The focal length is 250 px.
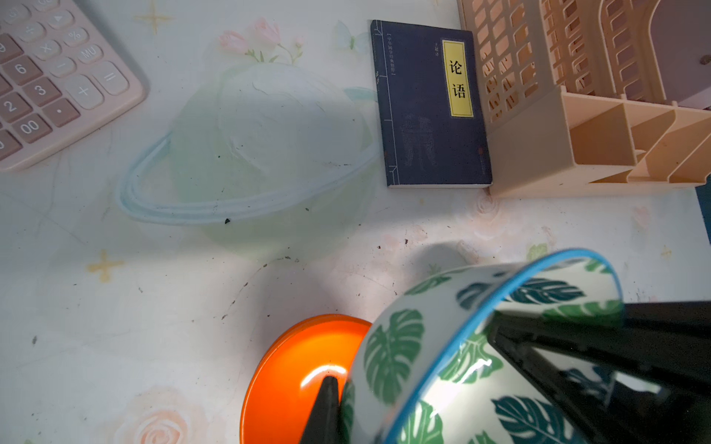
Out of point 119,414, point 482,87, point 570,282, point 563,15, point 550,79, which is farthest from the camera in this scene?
point 563,15

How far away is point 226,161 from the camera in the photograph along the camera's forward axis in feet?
0.75

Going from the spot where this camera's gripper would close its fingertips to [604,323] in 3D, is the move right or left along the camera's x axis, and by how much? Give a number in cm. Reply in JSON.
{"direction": "right", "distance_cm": 11.4}

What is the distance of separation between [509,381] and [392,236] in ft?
0.50

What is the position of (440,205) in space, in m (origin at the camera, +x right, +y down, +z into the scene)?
(0.107, -0.034, 0.286)

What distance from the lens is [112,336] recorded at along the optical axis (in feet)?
0.63

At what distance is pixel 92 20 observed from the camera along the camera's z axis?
0.21m

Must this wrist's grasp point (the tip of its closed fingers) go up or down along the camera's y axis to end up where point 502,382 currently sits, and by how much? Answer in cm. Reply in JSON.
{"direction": "down", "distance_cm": 2.4}

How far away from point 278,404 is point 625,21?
51.8cm

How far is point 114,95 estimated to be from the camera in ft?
0.67

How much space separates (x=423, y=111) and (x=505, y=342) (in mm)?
242

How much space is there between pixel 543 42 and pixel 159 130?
0.35 meters

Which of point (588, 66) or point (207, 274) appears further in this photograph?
point (588, 66)

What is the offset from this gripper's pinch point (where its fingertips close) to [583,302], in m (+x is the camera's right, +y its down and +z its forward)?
(0.102, -0.024, 0.013)

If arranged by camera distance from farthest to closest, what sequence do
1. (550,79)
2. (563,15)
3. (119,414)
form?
(563,15)
(550,79)
(119,414)

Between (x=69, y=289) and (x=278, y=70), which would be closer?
(x=69, y=289)

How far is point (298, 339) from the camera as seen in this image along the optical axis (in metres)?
0.18

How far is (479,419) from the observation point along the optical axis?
0.14 metres

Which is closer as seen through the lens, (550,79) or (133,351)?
(133,351)

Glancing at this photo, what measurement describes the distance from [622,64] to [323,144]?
0.37 metres

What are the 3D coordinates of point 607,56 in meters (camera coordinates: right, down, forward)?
(0.299, -0.195, 0.288)

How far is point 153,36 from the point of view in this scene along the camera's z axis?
0.739ft

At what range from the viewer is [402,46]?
0.942 ft

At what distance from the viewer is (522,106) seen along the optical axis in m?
0.25

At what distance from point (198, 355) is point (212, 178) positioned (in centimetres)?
14.1

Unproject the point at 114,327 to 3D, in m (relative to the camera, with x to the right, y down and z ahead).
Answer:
(-0.182, 0.065, 0.193)

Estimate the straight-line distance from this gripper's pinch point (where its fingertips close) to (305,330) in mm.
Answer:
89
